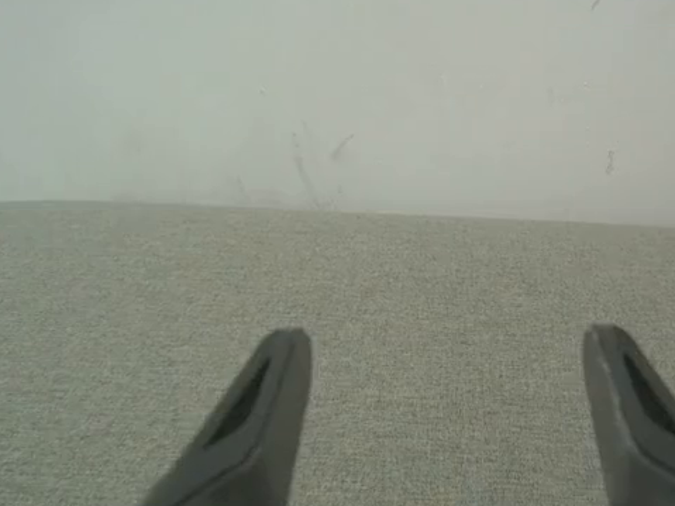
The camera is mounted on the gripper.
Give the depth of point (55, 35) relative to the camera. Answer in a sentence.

The range from the camera to point (55, 35) is 60.7 cm.

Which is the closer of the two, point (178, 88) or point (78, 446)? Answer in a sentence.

Between point (78, 446) and point (178, 88), the nearer to the camera turns out to be point (78, 446).

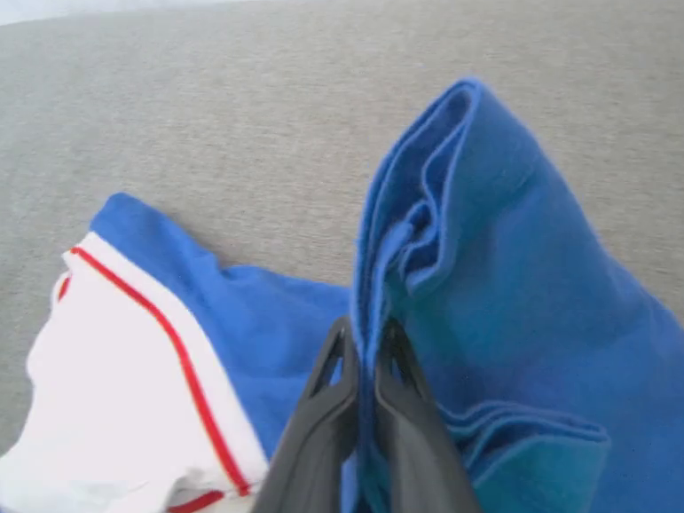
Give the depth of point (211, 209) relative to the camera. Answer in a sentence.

The range from the camera to point (211, 209) is 25.4 cm.

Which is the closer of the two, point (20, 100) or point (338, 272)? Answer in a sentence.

Between point (338, 272) and point (20, 100), the nearer to the camera turns out to be point (338, 272).

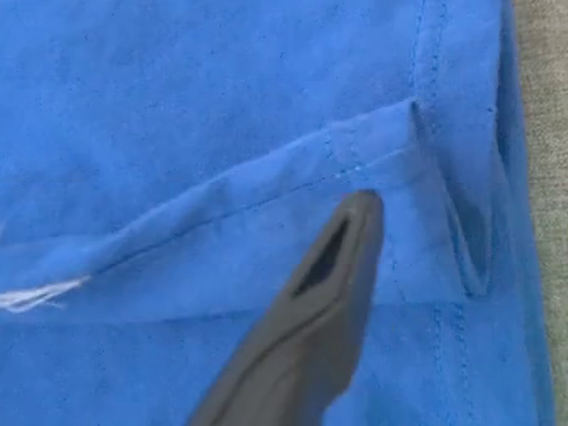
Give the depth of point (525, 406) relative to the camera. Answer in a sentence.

The range from the camera to point (525, 406) is 12.0 cm.

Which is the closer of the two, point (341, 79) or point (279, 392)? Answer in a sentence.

Between point (279, 392) and point (341, 79), the nearer to the camera turns out to be point (279, 392).

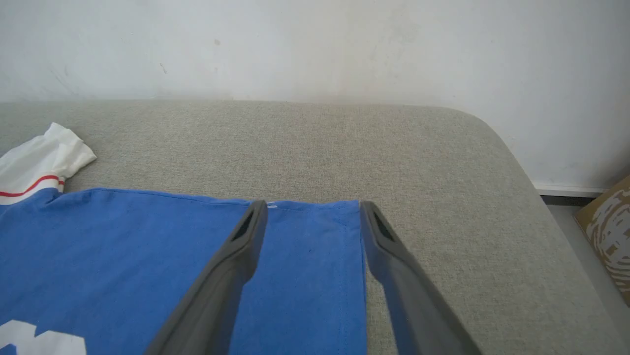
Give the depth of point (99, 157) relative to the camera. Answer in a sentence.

The range from the camera to point (99, 157) is 27.3 cm.

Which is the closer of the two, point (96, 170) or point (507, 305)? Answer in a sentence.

Between point (507, 305) and point (96, 170), the nearer to the camera turns out to be point (507, 305).

